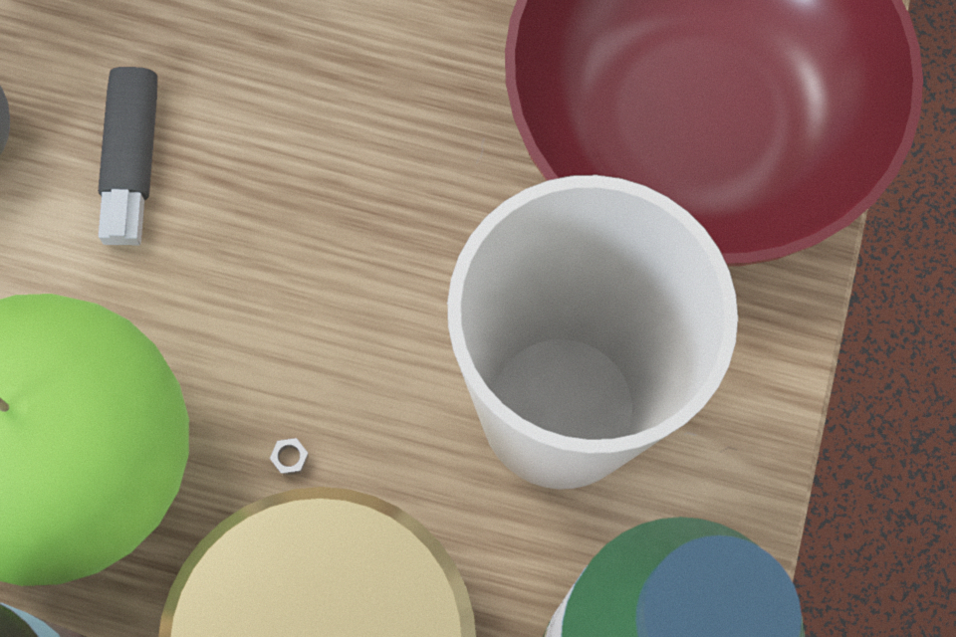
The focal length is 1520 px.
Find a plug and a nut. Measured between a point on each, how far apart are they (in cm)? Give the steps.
Plug: at (126, 153), depth ≈ 46.6 cm
Nut: at (287, 445), depth ≈ 44.9 cm
Offset across the image ≈ 10.2 cm
Depth offset = 46.6 − 44.9 = 1.7 cm
Distance = √(offset across the image² + depth offset²) = √(10.2² + 1.7²) = 10.3 cm
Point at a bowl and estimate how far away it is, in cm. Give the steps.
Location: (723, 106)
Edges: (520, 133), (914, 133)
Size in pixels = 914 − 520 = 394 px
Physical size ≈ 11.6 cm
Depth = focal length × physical size ÷ size in pixels = 1520 × 11.6 ÷ 394 = 44.8 cm
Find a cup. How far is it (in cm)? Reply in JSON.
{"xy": [589, 325], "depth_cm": 44.7}
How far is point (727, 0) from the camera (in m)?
0.491
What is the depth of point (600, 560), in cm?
33.4
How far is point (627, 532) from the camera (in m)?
0.339
